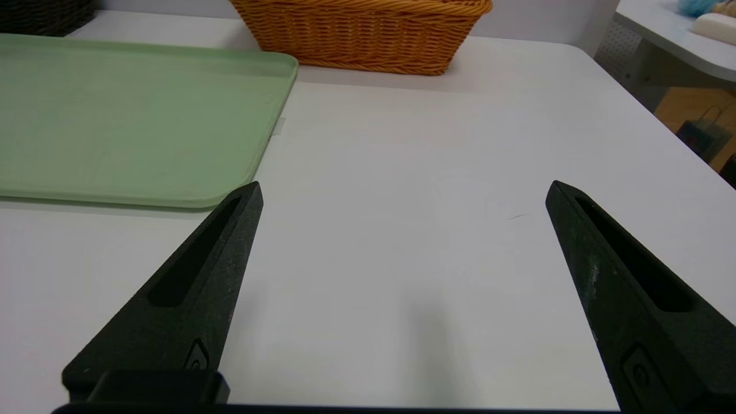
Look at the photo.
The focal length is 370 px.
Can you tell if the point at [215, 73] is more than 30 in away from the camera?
nope

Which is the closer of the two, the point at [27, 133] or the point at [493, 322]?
point at [493, 322]

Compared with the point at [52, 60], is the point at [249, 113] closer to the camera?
yep

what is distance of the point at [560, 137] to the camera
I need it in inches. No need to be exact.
14

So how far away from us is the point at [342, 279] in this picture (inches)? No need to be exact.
9

